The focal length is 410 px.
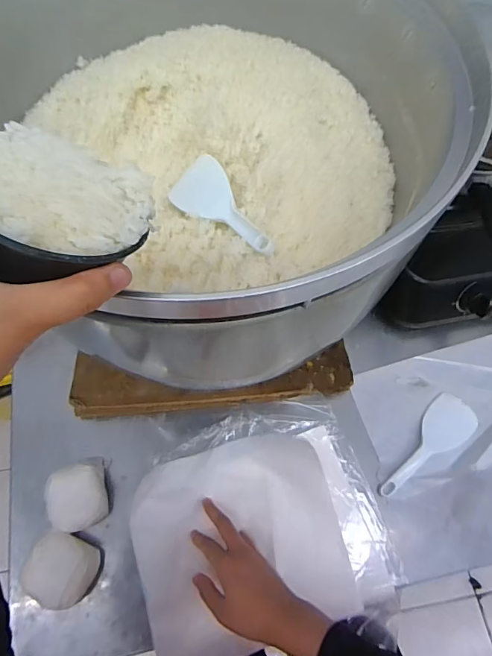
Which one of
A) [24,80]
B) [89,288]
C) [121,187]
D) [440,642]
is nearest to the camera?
[89,288]

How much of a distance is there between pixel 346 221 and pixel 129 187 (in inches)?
10.13

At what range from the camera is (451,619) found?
123.1 cm

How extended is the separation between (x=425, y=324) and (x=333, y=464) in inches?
10.75

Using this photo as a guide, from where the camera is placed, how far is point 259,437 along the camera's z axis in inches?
23.72

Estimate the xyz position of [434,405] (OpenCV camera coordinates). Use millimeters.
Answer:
(290, 120, 637)

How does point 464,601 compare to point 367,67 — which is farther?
point 464,601

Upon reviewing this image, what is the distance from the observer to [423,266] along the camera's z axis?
2.091ft

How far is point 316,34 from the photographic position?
0.492 metres

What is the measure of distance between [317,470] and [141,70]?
54.7cm

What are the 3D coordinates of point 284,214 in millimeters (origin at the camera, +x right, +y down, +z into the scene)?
(38, -112, 408)

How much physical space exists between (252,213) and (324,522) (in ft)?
1.349

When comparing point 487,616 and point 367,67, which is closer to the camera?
point 367,67

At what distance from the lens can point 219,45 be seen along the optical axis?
0.489m

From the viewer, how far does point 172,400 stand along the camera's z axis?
0.599 m

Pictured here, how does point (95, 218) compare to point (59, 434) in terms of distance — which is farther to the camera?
point (59, 434)

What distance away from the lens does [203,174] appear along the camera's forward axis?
47.5 centimetres

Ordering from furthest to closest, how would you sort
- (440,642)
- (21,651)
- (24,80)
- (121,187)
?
1. (440,642)
2. (21,651)
3. (24,80)
4. (121,187)

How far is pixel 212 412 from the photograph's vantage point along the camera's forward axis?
0.631m

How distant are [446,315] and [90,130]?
0.571 metres

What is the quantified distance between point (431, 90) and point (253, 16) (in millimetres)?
257

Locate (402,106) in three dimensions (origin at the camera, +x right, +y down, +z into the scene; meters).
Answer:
(0.166, -0.234, 0.439)

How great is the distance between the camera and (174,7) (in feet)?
1.657
